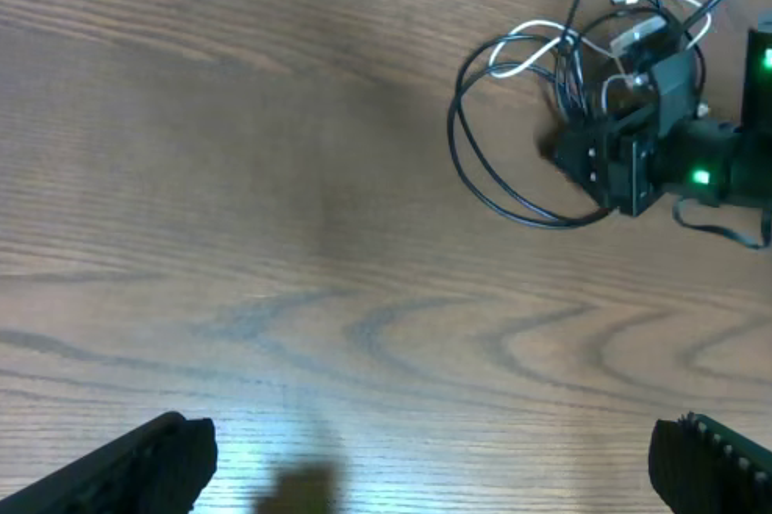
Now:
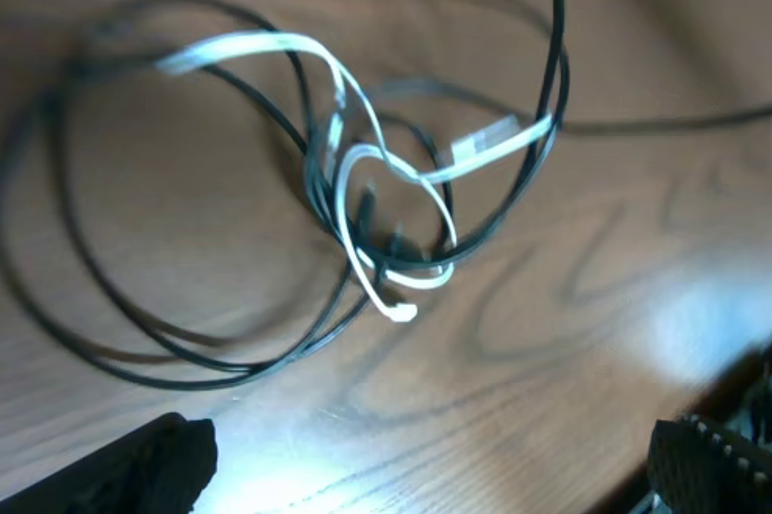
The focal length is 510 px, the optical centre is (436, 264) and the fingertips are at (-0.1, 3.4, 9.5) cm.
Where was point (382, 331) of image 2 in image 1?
[539, 310]
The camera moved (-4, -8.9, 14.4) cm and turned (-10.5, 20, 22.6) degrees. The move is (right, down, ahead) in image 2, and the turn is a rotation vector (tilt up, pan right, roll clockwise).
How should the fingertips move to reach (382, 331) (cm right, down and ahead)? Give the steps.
In image 1: (539, 310)
Lens distortion: small
Without the rotation = (539, 310) rotated by (10.5, -20, -22.6) degrees = (354, 210)
Disparity in y = 210 - 331 = -121 px
Pixels from centre = 210 - 264 = -54 px
Depth = (focal length * move down - pixels from centre * move ahead) / disparity = (510 * (-8.9) - (-54) * 14.4) / (-121) = (-4539 - (-777.6)) / (-121) = -3761.4 / (-121) = 31.1 cm
Right of the camera = (x - centre x) * depth / focal length = (382 - 436) * 31.1 / 510 = -3.3 cm
Down from the camera = (y - centre y) * depth / focal length = (331 - 264) * 31.1 / 510 = 4.1 cm
Offset = (right, down, depth) - fingertips = (-3.3, 4.1, 31.1) - (-0.1, 3.4, 9.5) = (-3.2, 0.7, 21.6) cm
Would closing now pinch that exact spot? no
